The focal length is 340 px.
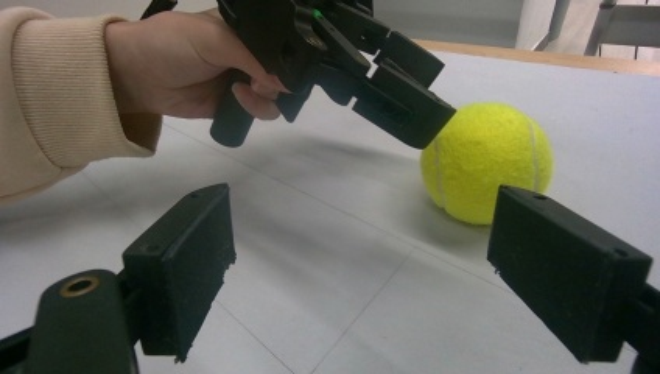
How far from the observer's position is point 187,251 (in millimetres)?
70

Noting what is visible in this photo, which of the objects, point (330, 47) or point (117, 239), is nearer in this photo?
point (330, 47)

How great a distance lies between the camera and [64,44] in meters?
0.192

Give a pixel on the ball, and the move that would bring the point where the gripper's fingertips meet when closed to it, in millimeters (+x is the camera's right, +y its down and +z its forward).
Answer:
(486, 164), offset (68, -17, 52)

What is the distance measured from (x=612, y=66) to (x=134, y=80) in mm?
491

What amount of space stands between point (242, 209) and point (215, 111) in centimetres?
7.0

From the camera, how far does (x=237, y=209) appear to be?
0.240 meters

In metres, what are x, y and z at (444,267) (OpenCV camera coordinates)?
(0.062, 0.043, 0.182)

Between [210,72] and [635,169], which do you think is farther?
[635,169]

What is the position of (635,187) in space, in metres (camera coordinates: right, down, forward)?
(0.191, 0.001, 0.209)

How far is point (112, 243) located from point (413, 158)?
0.222 metres

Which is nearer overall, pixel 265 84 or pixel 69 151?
pixel 265 84

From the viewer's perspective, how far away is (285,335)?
163 mm

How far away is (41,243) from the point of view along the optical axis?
0.771 ft

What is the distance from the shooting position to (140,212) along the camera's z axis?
0.816ft

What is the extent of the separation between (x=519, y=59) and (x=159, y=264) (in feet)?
1.631

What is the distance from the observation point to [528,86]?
13.04 inches

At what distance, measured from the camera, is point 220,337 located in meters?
0.166
